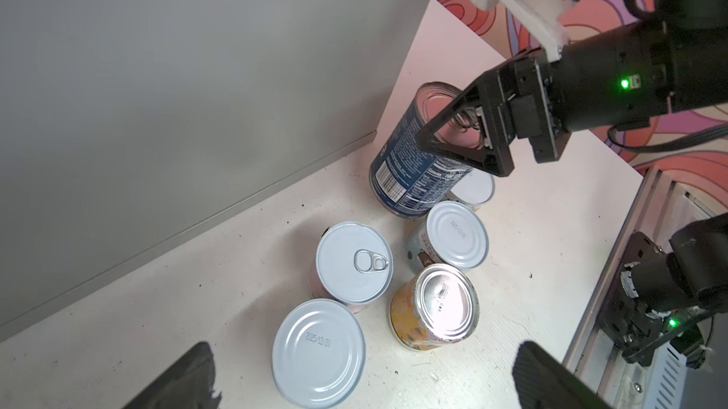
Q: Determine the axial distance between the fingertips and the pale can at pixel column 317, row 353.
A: 10.3 centimetres
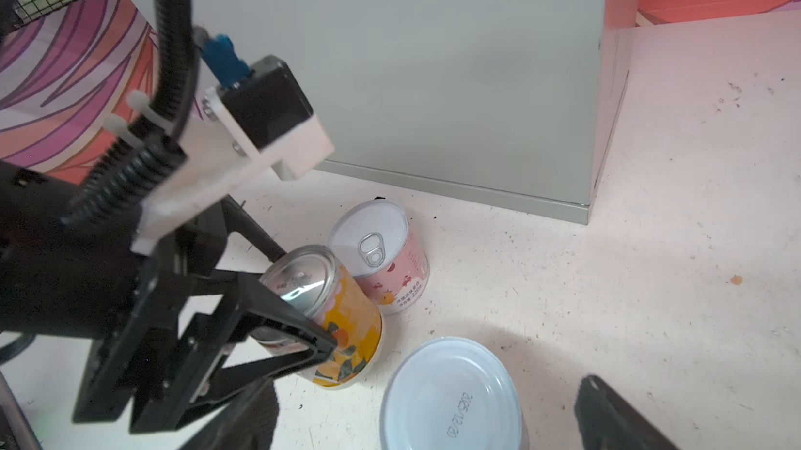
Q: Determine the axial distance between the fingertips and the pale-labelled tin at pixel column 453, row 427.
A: 3.9 centimetres
